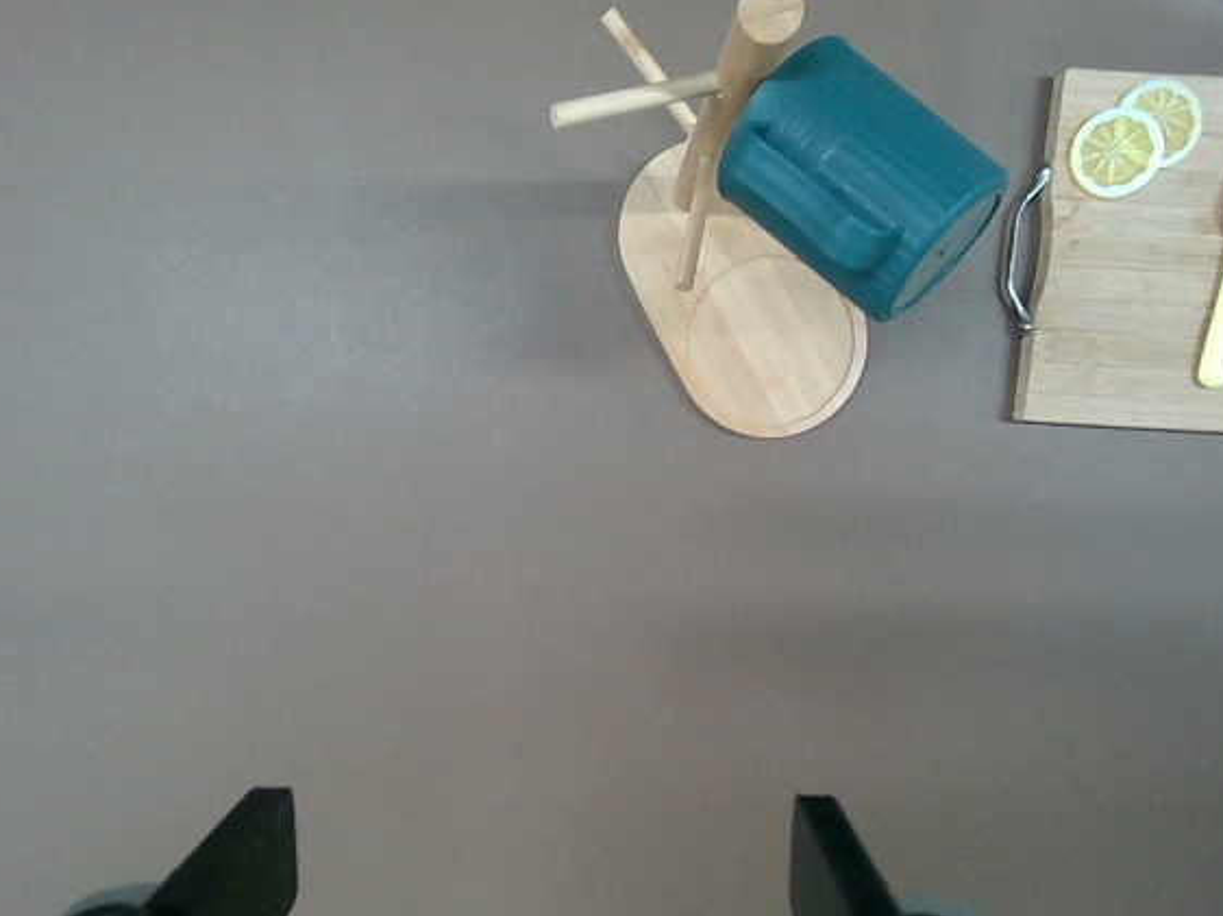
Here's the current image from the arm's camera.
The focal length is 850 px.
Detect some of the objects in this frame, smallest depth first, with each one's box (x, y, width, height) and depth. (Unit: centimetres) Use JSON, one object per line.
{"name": "blue mug", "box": [718, 37, 290, 283], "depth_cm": 32.5}
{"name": "lemon slice", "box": [1121, 78, 82, 90], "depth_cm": 56.9}
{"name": "lemon slice", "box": [1068, 107, 96, 91], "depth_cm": 57.3}

